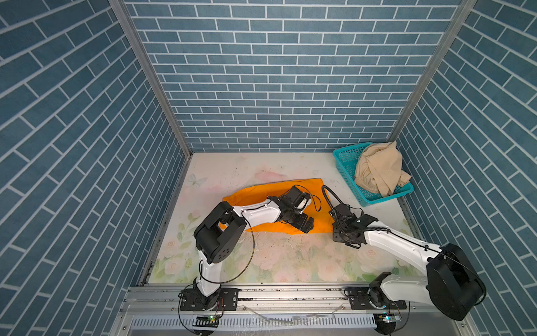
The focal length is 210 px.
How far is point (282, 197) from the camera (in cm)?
76.5
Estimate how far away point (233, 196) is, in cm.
97.9
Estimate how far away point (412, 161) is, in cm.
103.2
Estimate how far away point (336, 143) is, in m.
1.24
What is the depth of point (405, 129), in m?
1.10
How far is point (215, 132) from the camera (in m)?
1.18
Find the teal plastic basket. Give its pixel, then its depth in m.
(346, 158), 1.167 m
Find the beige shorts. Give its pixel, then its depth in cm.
(379, 167), 102.3 cm
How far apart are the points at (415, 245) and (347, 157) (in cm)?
72.4
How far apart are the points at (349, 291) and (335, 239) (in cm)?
19.1
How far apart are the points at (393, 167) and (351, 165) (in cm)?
24.4
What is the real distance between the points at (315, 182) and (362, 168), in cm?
25.1
